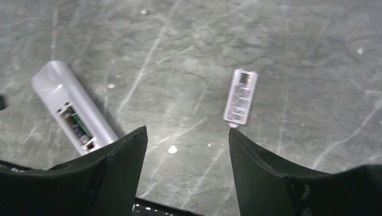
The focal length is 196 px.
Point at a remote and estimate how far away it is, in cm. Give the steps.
Location: (74, 108)
Edges: (55, 120), (89, 96)
Size in the image = sqrt((89 - 55)**2 + (120 - 96)**2) = 42 px
Physical size ~ 5.0 cm
Distance = focal length * physical size / size in the image = 196 * 5.0 / 42 = 23.3 cm
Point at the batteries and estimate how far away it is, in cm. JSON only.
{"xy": [77, 126], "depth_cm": 22.6}
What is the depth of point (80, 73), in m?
0.24
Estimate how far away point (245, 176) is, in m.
0.10
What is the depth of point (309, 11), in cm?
19.1
